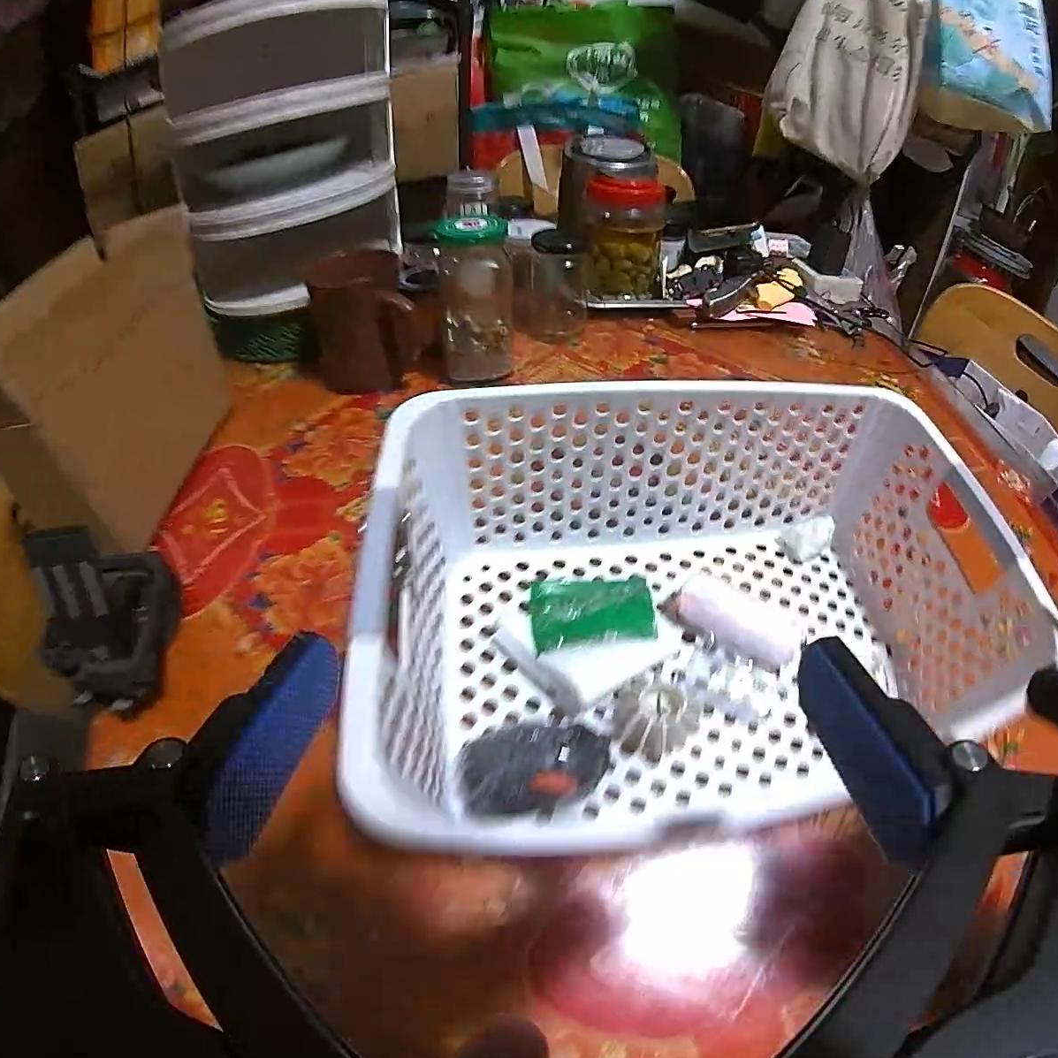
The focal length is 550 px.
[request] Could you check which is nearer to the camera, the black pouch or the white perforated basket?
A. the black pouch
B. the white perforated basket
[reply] A
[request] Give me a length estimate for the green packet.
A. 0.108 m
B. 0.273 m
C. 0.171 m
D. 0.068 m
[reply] D
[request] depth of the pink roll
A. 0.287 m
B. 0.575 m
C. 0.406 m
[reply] A
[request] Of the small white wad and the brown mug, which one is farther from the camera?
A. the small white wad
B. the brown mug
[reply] B
